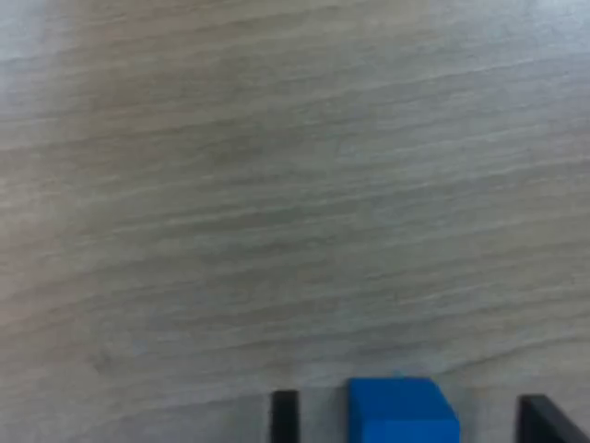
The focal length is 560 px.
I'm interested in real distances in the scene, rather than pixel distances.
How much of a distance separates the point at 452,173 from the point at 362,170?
26 millimetres

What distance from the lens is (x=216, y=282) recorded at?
0.543ft

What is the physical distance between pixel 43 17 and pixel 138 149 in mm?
42

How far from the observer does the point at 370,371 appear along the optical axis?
17.1 centimetres

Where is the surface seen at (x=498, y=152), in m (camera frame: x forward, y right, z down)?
(0.163, 0.059, -0.020)

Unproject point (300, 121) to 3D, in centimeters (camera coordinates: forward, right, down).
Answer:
(15.9, 0.2, -2.9)

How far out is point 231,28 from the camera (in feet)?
0.508

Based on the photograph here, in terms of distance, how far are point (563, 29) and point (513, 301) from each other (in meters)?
0.078

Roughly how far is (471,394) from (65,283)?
125mm

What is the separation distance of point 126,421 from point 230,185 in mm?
78

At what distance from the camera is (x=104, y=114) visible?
0.157 m

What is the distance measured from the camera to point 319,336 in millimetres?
169

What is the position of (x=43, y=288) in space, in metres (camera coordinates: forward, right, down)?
(0.164, -0.072, 0.019)

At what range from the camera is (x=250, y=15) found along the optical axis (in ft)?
0.507

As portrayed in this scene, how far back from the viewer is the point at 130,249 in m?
0.163

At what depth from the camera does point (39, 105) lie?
0.156 meters

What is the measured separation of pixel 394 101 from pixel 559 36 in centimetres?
4.9

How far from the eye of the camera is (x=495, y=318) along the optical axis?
0.170 meters
